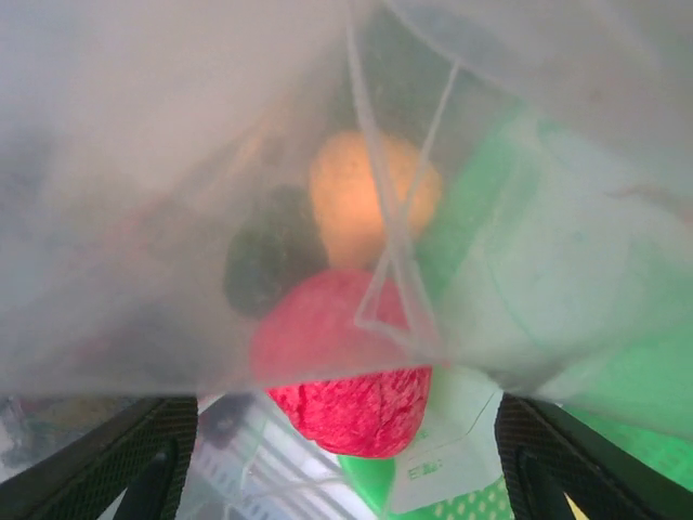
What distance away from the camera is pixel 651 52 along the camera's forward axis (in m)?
0.235

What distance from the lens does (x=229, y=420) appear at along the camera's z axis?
1.315 ft

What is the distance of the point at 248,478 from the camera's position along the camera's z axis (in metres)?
0.401

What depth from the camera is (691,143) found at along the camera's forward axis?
9.25 inches

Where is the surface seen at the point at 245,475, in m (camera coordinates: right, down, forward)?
(-0.094, 0.207, 0.402)

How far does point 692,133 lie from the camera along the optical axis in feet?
0.766

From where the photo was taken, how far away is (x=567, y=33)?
9.86 inches

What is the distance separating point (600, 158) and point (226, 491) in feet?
1.401

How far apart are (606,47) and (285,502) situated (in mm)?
425

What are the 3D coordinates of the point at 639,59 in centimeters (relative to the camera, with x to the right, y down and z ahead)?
(16.6, -11.2, 23.8)

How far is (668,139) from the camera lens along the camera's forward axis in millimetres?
239

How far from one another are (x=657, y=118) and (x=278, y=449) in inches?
14.68

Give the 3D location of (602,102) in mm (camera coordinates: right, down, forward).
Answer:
(152, -91, 248)

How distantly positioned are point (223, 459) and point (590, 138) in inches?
16.09

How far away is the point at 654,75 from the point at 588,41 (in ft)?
0.133

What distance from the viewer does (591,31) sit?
9.66 inches

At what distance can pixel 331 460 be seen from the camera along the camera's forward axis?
35.9 cm

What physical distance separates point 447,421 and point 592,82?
0.766ft
